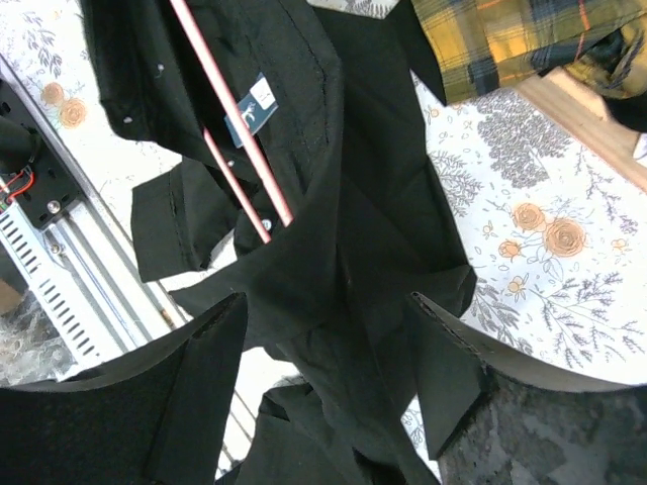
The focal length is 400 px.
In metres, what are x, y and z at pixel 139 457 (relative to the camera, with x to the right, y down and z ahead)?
(-0.032, 0.036, 0.067)

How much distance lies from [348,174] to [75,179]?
342 millimetres

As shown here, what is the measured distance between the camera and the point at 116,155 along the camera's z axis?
1.531 ft

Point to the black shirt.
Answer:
(344,201)

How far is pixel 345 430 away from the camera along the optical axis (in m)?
0.175

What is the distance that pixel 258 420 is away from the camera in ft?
1.285

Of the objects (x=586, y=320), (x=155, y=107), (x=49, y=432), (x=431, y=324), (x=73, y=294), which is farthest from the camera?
(x=73, y=294)

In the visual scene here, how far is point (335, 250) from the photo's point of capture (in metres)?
0.149

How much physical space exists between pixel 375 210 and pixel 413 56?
19.6 cm

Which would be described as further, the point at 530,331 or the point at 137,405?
the point at 530,331

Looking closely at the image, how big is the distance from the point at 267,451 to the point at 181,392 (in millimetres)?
343

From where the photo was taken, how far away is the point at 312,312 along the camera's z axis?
155mm

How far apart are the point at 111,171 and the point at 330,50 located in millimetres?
418

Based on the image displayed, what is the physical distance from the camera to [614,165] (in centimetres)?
39.2

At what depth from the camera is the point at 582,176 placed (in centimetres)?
40.2

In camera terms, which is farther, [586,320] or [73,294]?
[73,294]

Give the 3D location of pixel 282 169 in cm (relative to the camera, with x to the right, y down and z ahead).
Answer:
(-1.8, -3.2, 16.1)

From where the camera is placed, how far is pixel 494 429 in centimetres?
6.8
